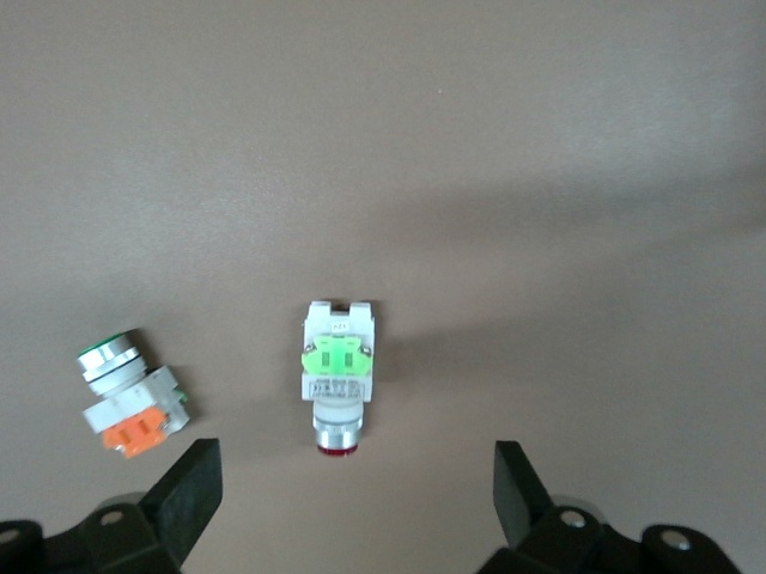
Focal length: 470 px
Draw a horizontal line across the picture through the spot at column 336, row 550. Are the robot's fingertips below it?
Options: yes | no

no

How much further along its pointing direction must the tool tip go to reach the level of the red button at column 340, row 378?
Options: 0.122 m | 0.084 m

0.084 m

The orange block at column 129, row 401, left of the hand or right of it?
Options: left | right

left

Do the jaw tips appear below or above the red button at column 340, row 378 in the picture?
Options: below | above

below

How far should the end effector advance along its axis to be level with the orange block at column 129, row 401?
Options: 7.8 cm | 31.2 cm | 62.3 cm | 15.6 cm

7.8 cm

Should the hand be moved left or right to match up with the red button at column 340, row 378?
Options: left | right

left

